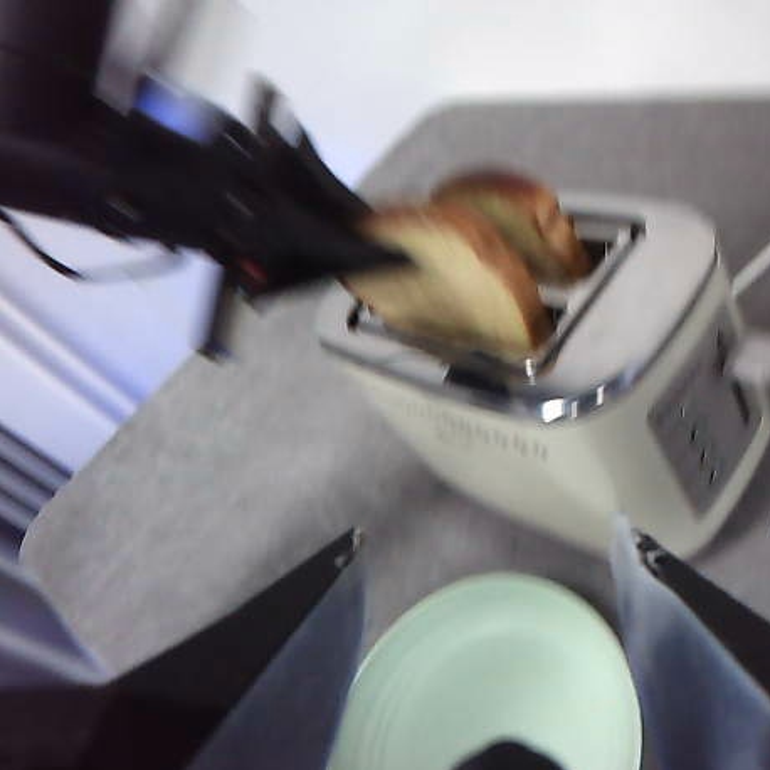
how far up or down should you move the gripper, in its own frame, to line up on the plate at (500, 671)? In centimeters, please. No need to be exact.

27 cm down.

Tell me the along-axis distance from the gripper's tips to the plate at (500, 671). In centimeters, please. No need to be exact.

27 cm.

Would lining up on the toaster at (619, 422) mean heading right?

Yes.

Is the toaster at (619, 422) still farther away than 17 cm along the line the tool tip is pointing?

Yes.

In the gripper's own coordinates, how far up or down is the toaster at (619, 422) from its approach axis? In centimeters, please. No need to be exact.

7 cm down.

